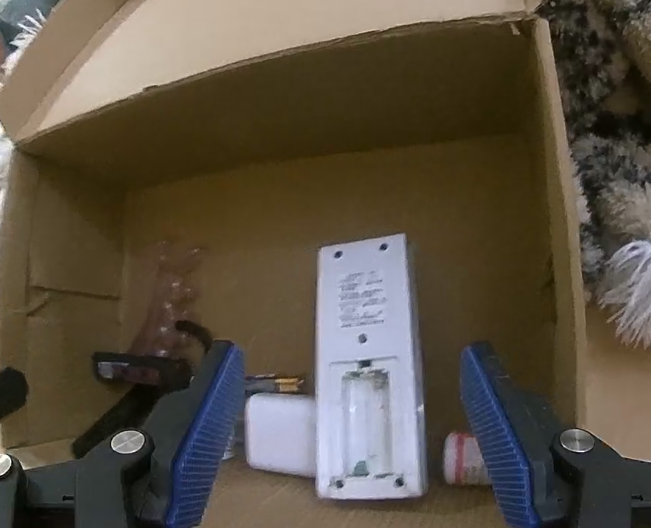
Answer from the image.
The depth of the point at column 426, row 262 is 0.229 meters.
The point at column 387, row 113 has a depth from the camera of 0.202 meters.
The depth of the point at column 13, row 322 is 0.226 meters.
In camera coordinates, the point at column 422, row 291 has a depth of 0.228 meters.
Comparing the point at column 308, row 417 and the point at column 195, row 161, the smaller distance from the camera belongs to the point at column 308, row 417.
